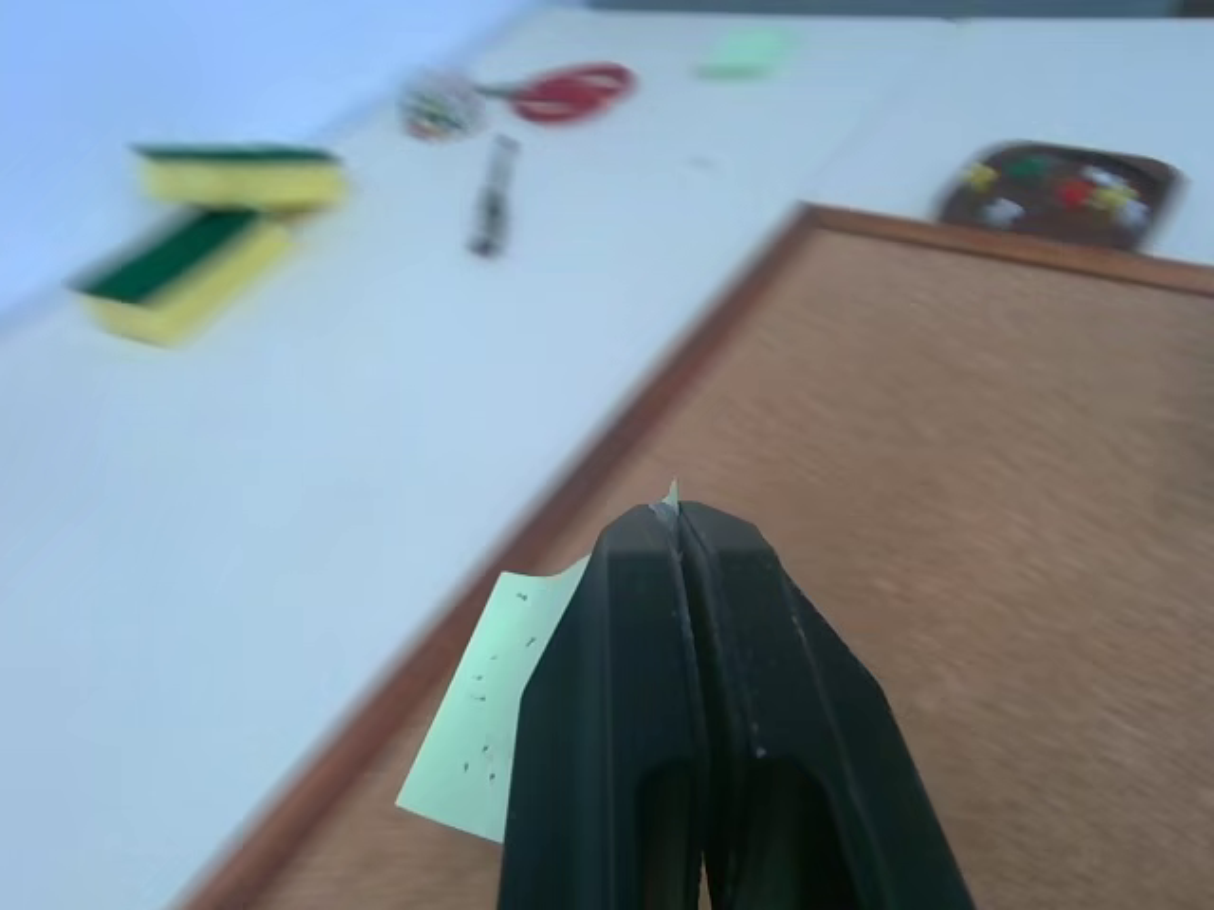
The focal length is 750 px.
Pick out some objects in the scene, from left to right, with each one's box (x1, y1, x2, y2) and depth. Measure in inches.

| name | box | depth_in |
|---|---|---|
| yellow green sponge | [76, 210, 290, 345] | 16.6 |
| cork board | [256, 229, 1214, 910] | 9.5 |
| red scissors | [476, 63, 635, 123] | 23.0 |
| brown tray | [939, 142, 1182, 250] | 13.4 |
| colorful push pin | [966, 163, 998, 191] | 14.6 |
| colorful push pin | [981, 197, 1024, 229] | 13.6 |
| colorful push pin | [1005, 155, 1049, 182] | 14.4 |
| colorful push pin | [1057, 178, 1093, 207] | 13.6 |
| colorful push pin | [1087, 184, 1136, 212] | 13.2 |
| colorful push pin | [1113, 199, 1150, 231] | 12.8 |

